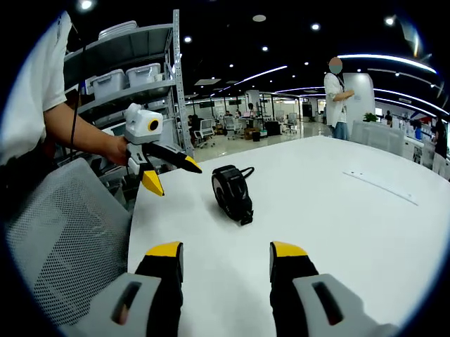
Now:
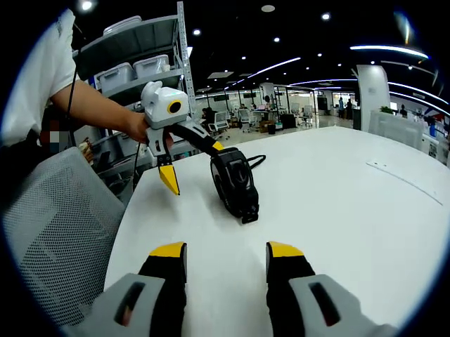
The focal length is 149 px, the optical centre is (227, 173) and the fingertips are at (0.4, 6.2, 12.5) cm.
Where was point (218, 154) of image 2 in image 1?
[220, 172]
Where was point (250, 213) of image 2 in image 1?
[246, 217]
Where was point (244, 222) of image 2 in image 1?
[242, 224]
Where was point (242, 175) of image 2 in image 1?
[241, 188]
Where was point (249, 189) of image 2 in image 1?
[245, 199]
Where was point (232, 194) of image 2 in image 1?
[231, 202]
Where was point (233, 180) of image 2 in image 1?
[234, 192]
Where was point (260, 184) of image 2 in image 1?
[252, 194]
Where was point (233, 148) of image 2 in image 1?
[231, 165]
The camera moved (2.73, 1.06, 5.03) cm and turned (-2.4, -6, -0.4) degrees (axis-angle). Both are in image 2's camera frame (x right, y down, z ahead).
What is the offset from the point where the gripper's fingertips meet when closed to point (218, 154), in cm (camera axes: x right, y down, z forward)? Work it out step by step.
Same point in image 1: (220, 172)
Lens distortion: small
Without the rotation = (220, 172) rotated by (2.4, 6, 0.4) degrees = (236, 166)
Disparity in x = 236 − 218 = 18 px
Pixels from centre = 236 − 227 = 9 px
Depth = (focal length × move right − pixels from centre × move ahead) / disparity = (149 × 2.73 − 9 × 5.03) / 18 = (406.77 − 45.27) / 18 = 361.5 / 18 = 20.1 cm
Right of the camera = (x − centre x) × depth / focal length = (218 − 227) × 20.1 / 149 = -1.2 cm
Down from the camera = (y − centre y) × depth / focal length = (154 − 173) × 20.1 / 149 = -2.6 cm
Offset = (right, down, depth) − fingertips = (-1.2, -2.6, 20.1) − (0.4, 6.2, 12.5) = (-1.6, -8.8, 7.6) cm
Would closing now pinch that exact spot? no
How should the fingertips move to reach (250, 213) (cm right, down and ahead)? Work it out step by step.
Same point in image 1: (246, 217)
Lens distortion: small
Without the rotation = (246, 217) rotated by (2.4, 6, 0.4) degrees = (262, 211)
Disparity in x = 262 − 250 = 12 px
Pixels from centre = 262 − 227 = 35 px
Depth = (focal length × move right − pixels from centre × move ahead) / disparity = (149 × 2.73 − 35 × 5.03) / 12 = (406.77 − 176.05) / 12 = 230.72 / 12 = 19.2 cm
Right of the camera ≈ 3.1 cm
Down from the camera ≈ 5.3 cm
Offset = (right, down, depth) − fingertips = (3.1, 5.3, 19.2) − (0.4, 6.2, 12.5) = (2.7, -0.9, 6.7) cm
Would closing now pinch that exact spot? no
